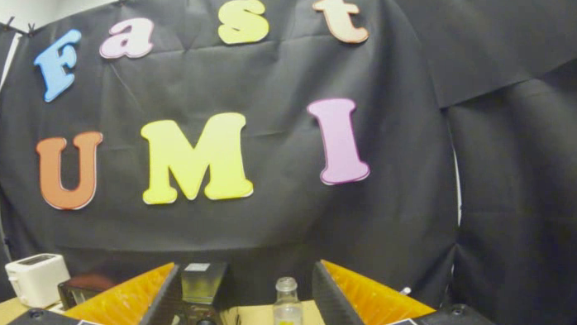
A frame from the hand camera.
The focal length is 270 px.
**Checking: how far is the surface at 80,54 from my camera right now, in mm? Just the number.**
753

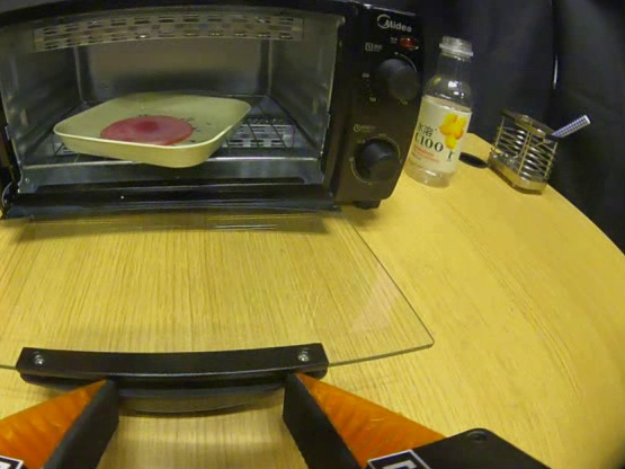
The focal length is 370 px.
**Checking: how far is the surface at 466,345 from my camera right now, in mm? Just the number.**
212

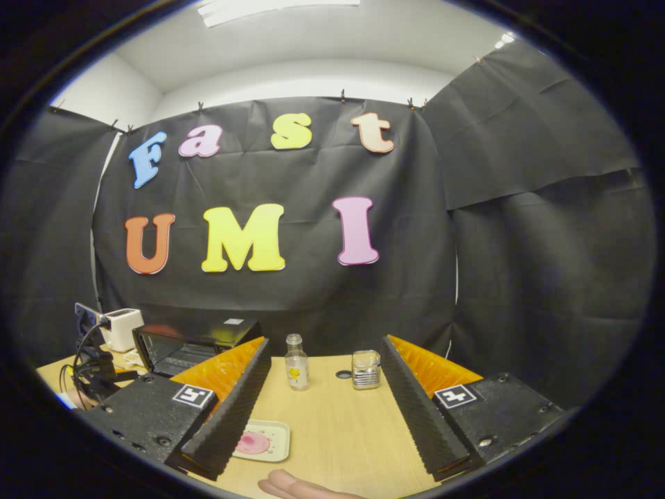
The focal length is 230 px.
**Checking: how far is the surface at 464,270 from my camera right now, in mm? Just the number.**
825

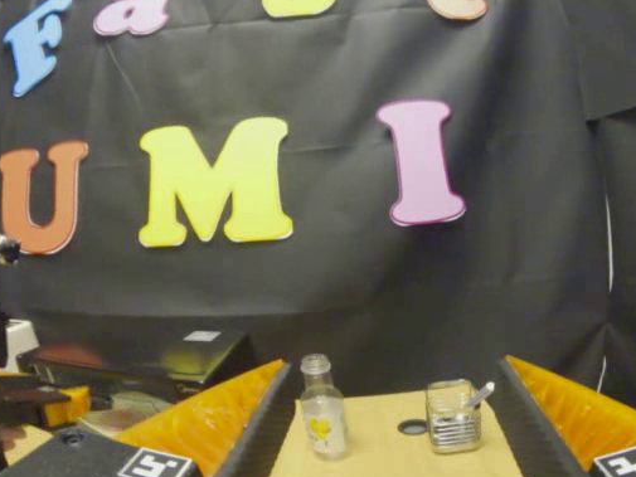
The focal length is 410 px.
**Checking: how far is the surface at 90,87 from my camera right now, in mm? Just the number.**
858

